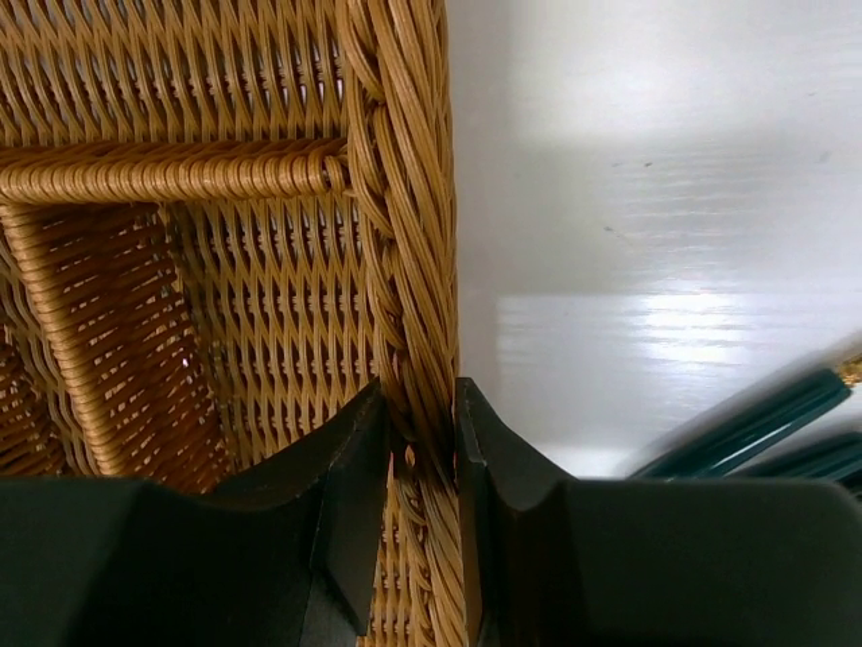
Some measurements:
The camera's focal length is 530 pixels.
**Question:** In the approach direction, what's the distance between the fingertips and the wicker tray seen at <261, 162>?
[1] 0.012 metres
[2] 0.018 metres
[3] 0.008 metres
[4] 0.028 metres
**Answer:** 4

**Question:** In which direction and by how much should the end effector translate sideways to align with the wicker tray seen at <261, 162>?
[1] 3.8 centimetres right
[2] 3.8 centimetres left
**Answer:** 2

